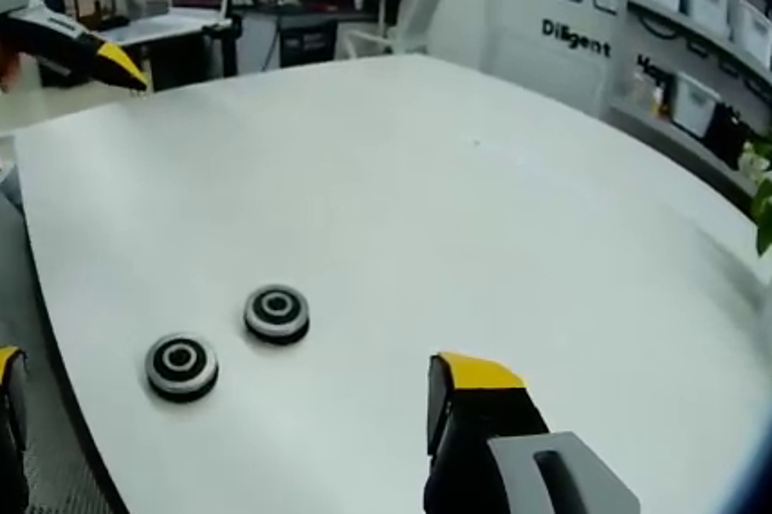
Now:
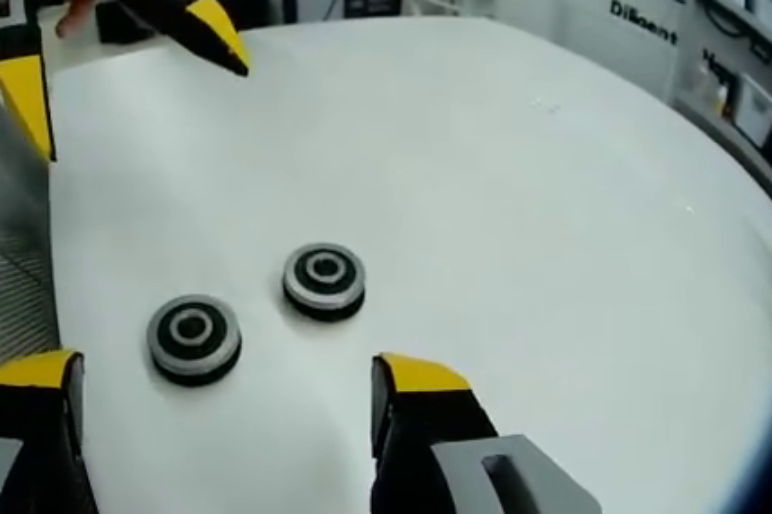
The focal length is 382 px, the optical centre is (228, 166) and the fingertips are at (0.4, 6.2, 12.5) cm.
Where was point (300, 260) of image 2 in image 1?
[257, 299]
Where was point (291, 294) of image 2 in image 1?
[251, 326]
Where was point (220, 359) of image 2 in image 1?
[204, 380]
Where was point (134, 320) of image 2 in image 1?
[131, 353]
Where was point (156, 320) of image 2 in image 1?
[151, 353]
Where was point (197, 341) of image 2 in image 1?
[185, 367]
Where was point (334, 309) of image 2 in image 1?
[286, 335]
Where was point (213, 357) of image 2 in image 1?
[199, 378]
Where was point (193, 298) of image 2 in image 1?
[179, 335]
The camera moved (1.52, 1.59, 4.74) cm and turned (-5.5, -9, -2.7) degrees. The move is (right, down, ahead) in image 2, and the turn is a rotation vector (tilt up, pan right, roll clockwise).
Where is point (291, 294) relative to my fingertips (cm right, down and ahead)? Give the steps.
In image 1: (251, 326)
Lens distortion: too large to triangulate
Estimated depth ≈ 18.0 cm
Right of the camera ≈ 3.1 cm
Down from the camera ≈ 6.4 cm
From the fingertips = (right, down, depth) - fingertips = (3.1, 6.4, 18.0) - (0.4, 6.2, 12.5) = (2.7, 0.2, 5.5) cm
Between the fingers? no
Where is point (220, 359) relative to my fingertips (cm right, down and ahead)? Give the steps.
In image 1: (204, 380)
Lens distortion: too large to triangulate
Estimated depth ≈ 14.7 cm
Right of the camera ≈ -0.3 cm
Down from the camera ≈ 8.2 cm
From the fingertips = (right, down, depth) - fingertips = (-0.3, 8.2, 14.7) - (0.4, 6.2, 12.5) = (-0.7, 2.0, 2.2) cm
Between the fingers? no
